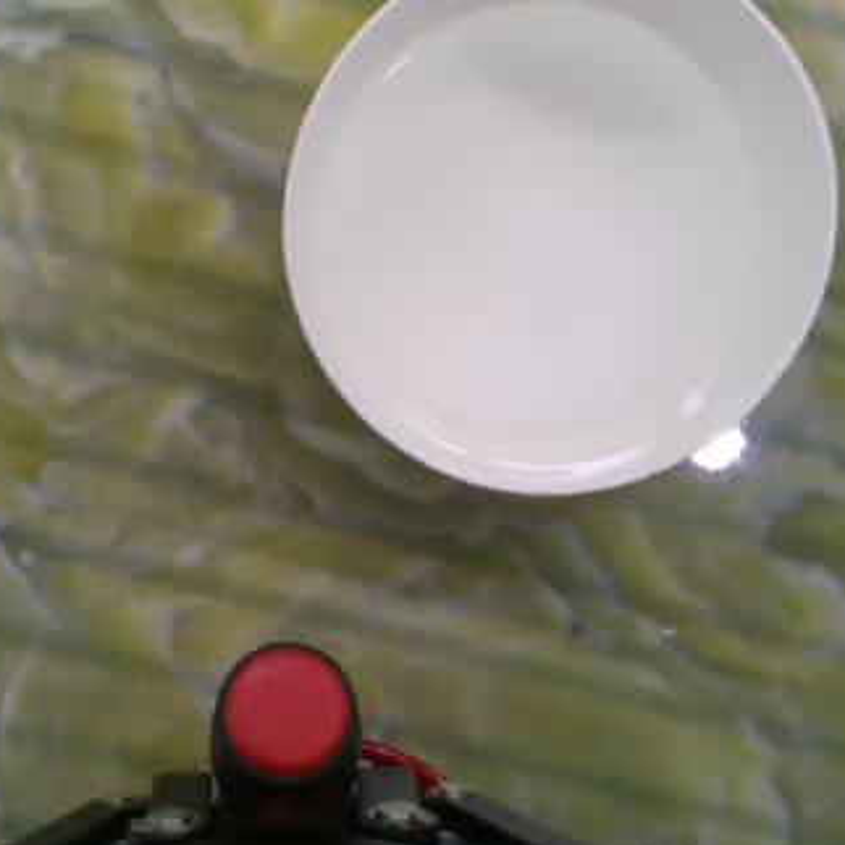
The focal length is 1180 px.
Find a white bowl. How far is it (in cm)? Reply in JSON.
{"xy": [557, 219], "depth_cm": 46.0}
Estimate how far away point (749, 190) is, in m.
0.43
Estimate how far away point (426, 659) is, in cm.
49.8
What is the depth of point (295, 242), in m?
0.41
